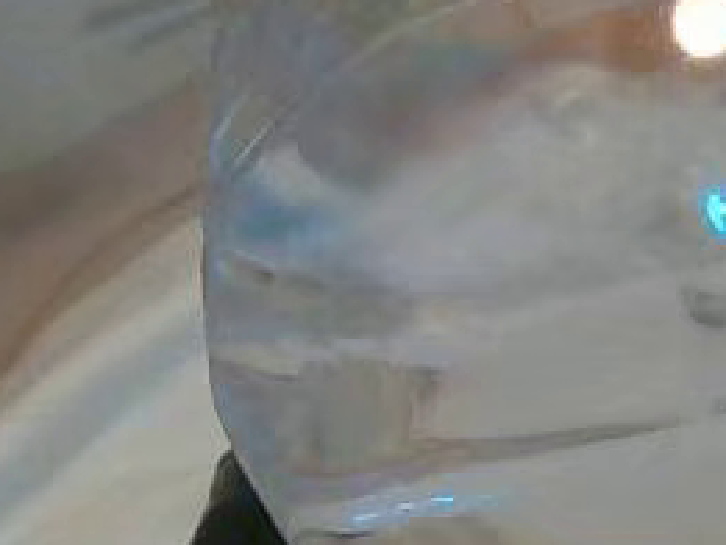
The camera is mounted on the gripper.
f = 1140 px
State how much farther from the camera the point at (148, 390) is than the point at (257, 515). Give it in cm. Around 40.8cm
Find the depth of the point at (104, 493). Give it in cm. Around 41.3cm
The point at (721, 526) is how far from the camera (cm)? Around 6.3cm
